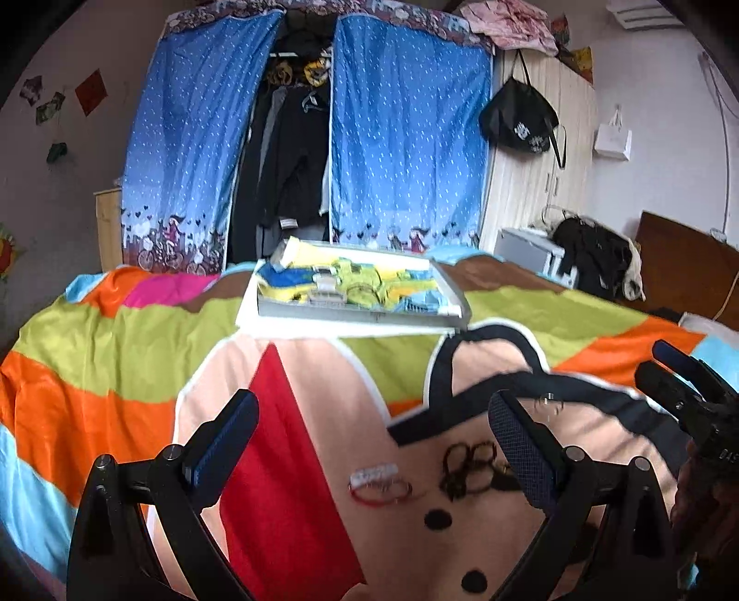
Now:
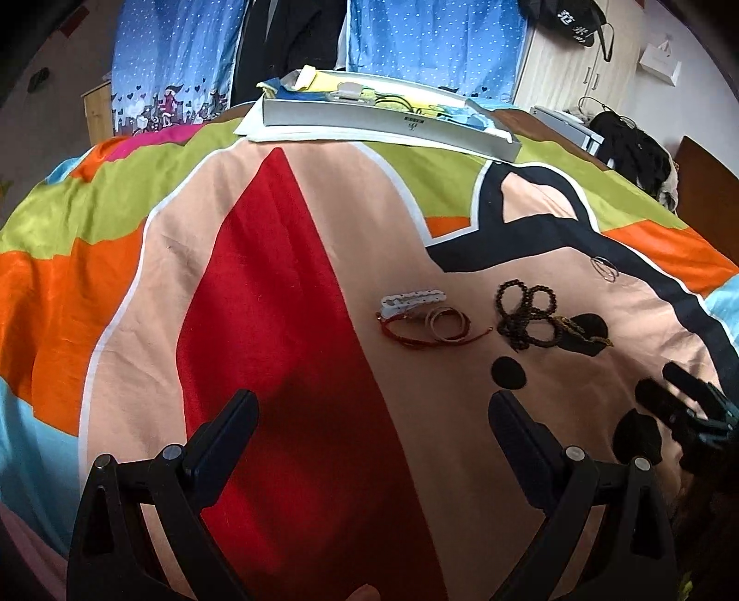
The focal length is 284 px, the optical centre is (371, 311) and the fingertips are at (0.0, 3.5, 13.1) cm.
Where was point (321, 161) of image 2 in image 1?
[306, 359]
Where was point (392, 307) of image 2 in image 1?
[358, 480]
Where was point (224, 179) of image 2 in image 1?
[232, 373]
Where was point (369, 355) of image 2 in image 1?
[342, 514]
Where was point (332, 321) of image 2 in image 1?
[316, 491]
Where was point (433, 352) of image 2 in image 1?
[387, 508]
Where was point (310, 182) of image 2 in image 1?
[298, 380]
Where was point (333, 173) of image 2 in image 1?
[315, 371]
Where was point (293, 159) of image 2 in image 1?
[284, 358]
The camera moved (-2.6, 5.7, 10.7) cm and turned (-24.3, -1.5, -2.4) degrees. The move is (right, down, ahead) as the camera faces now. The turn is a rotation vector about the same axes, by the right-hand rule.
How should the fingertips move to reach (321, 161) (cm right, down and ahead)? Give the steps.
Same point in image 1: (306, 359)
Lens distortion: too large to triangulate
Estimated depth ≈ 26.4 cm
Right of the camera ≈ -5.2 cm
Down from the camera ≈ -15.6 cm
Offset = (right, down, depth) - fingertips = (-5.2, -15.6, 26.4) - (0.0, 3.5, 13.1) = (-5.2, -19.1, 13.3) cm
Between the fingers? no
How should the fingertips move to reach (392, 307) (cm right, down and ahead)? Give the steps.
Same point in image 1: (358, 480)
Lens distortion: too large to triangulate
Estimated depth ≈ 20.5 cm
Right of the camera = (x - centre x) · depth / focal length = (392 - 371) · 20.5 / 284 = 1.5 cm
Down from the camera = (y - centre y) · depth / focal length = (307 - 311) · 20.5 / 284 = -0.3 cm
Offset = (right, down, depth) - fingertips = (1.5, -0.3, 20.5) - (0.0, 3.5, 13.1) = (1.5, -3.8, 7.4) cm
Between the fingers? no
